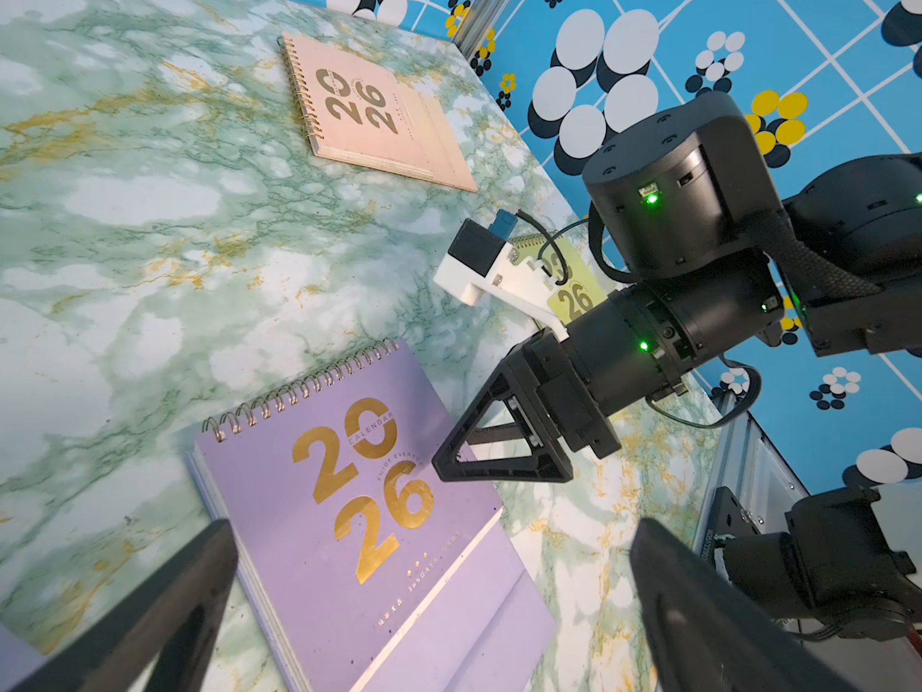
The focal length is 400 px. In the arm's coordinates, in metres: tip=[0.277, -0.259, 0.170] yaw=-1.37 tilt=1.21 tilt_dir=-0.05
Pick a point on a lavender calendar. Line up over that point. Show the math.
Lavender calendar: pixel (356, 535)
Where the gripper would land: (262, 597)
Gap right in the image ≈ 0.045 m
Gap up in the image ≈ 0.029 m
Image right, in the arm's axes = (cos(yaw), sin(yaw)) = (cos(-1.37), sin(-1.37)) = (0.199, -0.980)
Image up, in the arm's axes = (-sin(yaw), cos(yaw)) = (0.980, 0.199)
Move = gap right × image right + gap up × image up = 0.045 × (0.199, -0.980) + 0.029 × (0.980, 0.199) = (0.037, -0.038) m
Goal = tip + move = (0.277, -0.259) + (0.037, -0.038) = (0.314, -0.297) m
Distance to move = √(0.037² + (-0.038)²) = 0.053 m
Lined up before moving (within 0.02 m)? 0.053 ≥ 0.02, so no
